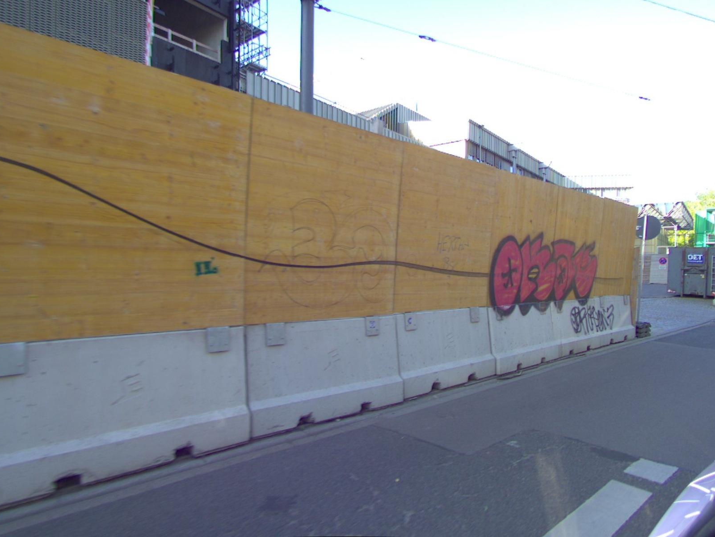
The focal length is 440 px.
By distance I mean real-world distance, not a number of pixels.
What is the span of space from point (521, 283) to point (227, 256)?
5132 millimetres

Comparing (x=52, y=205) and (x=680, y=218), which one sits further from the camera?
(x=680, y=218)

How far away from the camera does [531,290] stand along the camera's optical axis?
296 inches

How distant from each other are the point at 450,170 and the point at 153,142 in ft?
12.3

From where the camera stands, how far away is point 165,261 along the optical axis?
3600 mm

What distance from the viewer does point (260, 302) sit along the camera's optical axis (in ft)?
13.8

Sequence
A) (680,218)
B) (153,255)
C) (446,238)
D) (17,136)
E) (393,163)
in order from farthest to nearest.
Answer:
(680,218) → (446,238) → (393,163) → (153,255) → (17,136)

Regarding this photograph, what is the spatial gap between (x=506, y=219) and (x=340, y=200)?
10.6ft

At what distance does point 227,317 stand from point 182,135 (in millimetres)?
1539

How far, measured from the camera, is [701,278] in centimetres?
2386

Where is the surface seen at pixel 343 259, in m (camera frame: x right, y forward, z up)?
(-0.16, 4.85, 0.10)

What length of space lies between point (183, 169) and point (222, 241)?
666 millimetres

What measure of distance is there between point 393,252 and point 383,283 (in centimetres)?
40

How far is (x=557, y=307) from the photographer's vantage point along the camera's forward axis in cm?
812

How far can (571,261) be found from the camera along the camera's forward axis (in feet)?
27.6

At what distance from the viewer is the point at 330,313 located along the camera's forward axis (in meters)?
4.74

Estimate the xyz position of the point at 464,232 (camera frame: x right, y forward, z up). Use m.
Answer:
(1.48, 6.22, 0.49)

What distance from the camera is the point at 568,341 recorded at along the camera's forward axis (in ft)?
26.8

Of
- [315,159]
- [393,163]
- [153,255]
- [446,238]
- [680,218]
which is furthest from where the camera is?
[680,218]

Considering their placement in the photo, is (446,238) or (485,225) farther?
(485,225)

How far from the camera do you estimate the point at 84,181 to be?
3.20 metres

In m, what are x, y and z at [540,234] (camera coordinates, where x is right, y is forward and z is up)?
(3.07, 7.51, 0.55)

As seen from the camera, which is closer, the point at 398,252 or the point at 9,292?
the point at 9,292
